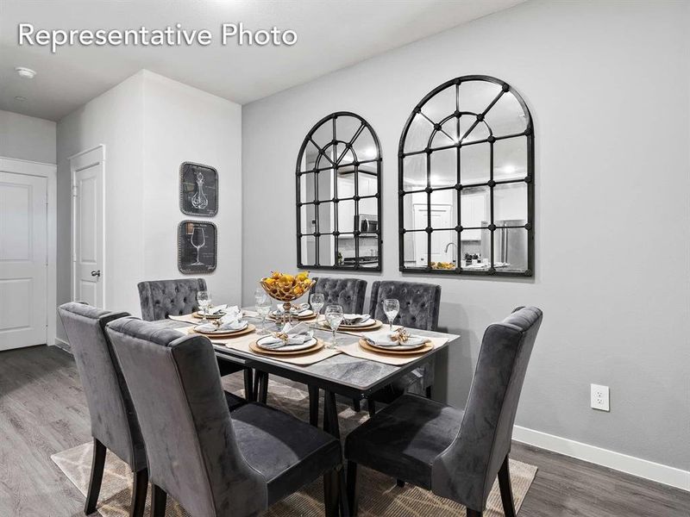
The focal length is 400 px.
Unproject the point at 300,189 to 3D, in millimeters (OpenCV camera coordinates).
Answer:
(-392, -613, 3494)

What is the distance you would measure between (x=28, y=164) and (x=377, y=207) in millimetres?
4084

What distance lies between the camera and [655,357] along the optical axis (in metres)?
1.98

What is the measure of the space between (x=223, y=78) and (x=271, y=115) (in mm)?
524

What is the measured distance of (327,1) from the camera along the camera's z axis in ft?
7.81

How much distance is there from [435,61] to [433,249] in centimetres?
128

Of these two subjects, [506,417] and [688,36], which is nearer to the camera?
[506,417]

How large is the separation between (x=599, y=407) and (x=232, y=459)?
197 cm

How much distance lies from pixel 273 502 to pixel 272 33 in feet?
9.16

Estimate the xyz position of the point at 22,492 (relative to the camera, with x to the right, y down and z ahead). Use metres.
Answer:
(-1.51, 1.10, 1.85)

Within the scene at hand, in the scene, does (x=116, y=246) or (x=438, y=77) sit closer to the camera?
(x=438, y=77)

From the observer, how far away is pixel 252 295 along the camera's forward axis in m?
3.93

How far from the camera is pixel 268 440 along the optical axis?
4.64 feet

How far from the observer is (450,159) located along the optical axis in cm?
262

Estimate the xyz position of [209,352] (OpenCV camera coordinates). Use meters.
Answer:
(-0.36, 0.25, 1.06)

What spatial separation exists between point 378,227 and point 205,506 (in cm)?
218

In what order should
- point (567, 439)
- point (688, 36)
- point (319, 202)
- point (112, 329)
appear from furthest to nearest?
point (319, 202) > point (567, 439) > point (688, 36) > point (112, 329)

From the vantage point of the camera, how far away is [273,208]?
12.3 ft

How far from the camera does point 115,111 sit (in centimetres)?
361

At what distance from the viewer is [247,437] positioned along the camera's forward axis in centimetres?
143

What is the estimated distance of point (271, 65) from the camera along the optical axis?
3.18 metres

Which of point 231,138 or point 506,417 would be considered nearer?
point 506,417

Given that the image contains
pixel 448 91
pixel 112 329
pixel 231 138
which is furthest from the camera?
pixel 231 138
